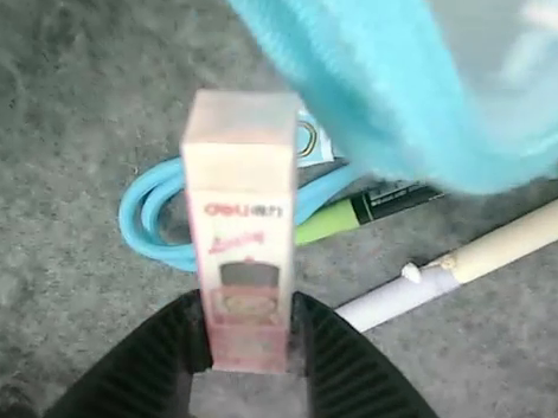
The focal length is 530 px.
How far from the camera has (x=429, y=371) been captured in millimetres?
221

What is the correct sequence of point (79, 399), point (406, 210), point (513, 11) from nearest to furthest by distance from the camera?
1. point (79, 399)
2. point (513, 11)
3. point (406, 210)

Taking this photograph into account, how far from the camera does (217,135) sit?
0.091 m

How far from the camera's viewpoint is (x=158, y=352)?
10.6 centimetres

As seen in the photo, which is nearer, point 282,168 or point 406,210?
point 282,168

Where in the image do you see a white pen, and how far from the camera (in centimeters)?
[511, 240], 18.3 centimeters

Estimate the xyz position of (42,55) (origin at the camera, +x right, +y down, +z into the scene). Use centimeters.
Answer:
(-7.4, -4.8, 17.0)

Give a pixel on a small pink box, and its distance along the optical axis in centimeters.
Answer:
(241, 224), 10.1 centimeters

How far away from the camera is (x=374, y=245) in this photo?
19.5cm

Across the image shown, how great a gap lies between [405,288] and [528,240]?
0.045 metres

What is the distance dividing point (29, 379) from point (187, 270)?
0.095 m

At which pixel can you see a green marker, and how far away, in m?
(351, 214), 0.181 m

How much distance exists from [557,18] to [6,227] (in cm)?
19.7

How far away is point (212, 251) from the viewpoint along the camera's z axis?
10.6 cm

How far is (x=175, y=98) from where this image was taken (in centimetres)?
17.4

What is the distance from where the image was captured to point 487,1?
0.156 m

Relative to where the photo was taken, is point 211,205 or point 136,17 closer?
point 211,205

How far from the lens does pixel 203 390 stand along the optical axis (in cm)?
23.2

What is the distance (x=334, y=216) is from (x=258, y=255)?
0.263 feet

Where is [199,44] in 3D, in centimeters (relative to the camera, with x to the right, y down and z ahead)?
(-2.4, -5.0, 16.6)
